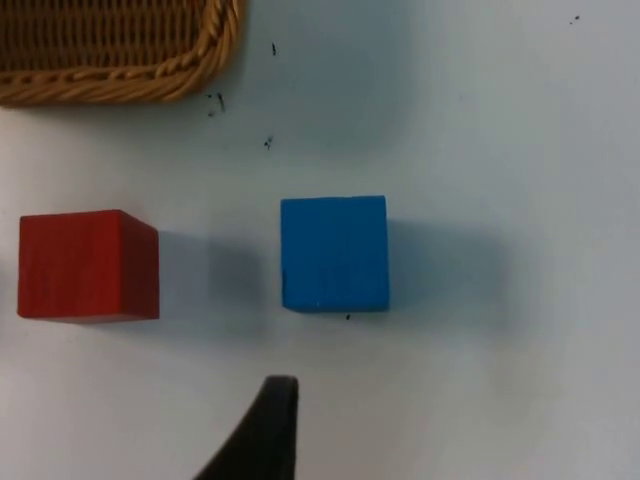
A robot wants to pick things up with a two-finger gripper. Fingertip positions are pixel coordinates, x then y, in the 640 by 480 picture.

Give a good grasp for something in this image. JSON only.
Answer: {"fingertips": [[269, 262], [409, 259]]}

